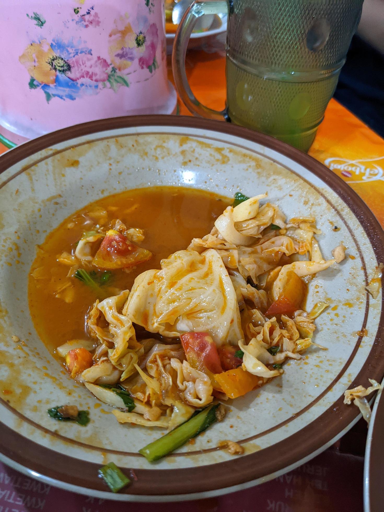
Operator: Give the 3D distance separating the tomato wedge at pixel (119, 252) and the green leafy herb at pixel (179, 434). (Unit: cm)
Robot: Roughly 12.8 centimetres.
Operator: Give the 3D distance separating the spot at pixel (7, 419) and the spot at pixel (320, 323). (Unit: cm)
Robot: Roughly 16.3 centimetres.
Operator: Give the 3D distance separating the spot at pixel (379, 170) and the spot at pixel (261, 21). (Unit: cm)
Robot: Roughly 15.1 centimetres.
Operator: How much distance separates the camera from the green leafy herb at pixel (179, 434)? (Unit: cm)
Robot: Roughly 20.5 centimetres.
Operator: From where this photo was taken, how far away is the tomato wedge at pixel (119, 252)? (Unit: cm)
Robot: Roughly 29.3 centimetres.
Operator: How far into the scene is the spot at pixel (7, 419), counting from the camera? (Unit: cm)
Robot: Roughly 19.4 centimetres.
